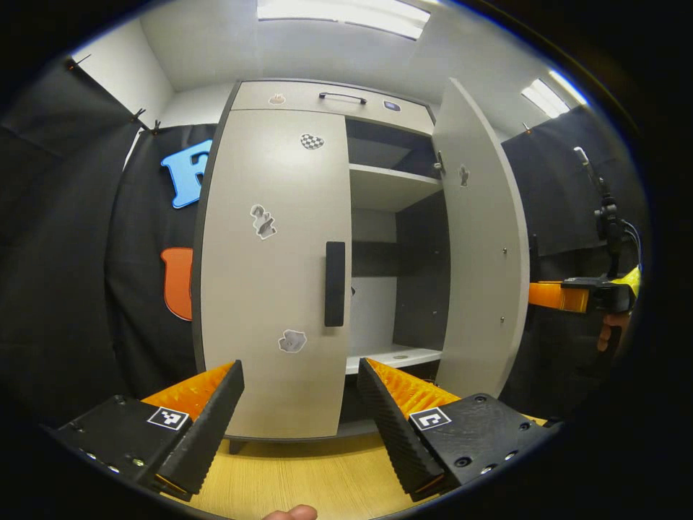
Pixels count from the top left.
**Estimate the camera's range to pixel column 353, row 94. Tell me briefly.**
The range from the camera to pixel column 353, row 94 is 40.9 cm.

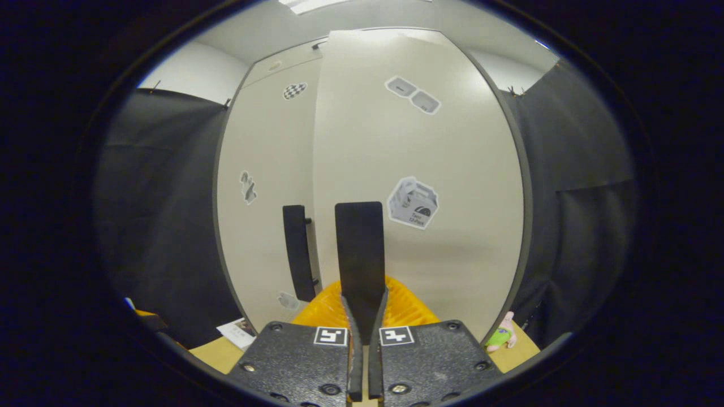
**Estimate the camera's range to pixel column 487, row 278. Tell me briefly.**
The range from the camera to pixel column 487, row 278 is 13.8 cm.

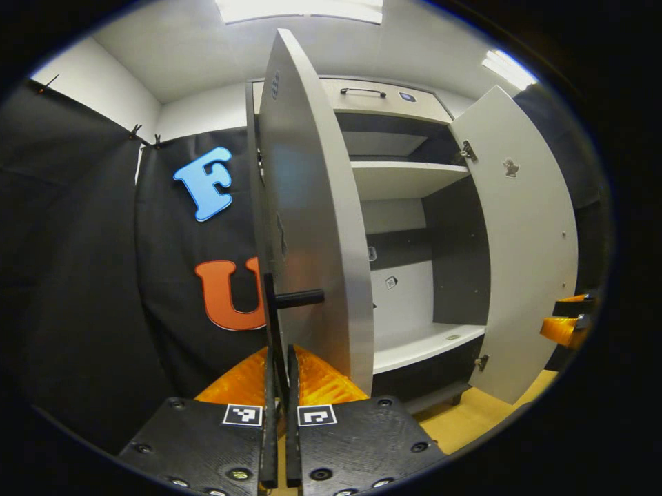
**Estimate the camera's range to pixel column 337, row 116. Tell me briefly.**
The range from the camera to pixel column 337, row 116 is 36.6 cm.

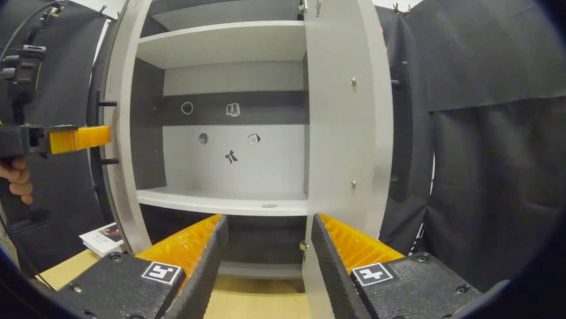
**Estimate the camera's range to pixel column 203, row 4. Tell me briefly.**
The range from the camera to pixel column 203, row 4 is 40.0 cm.

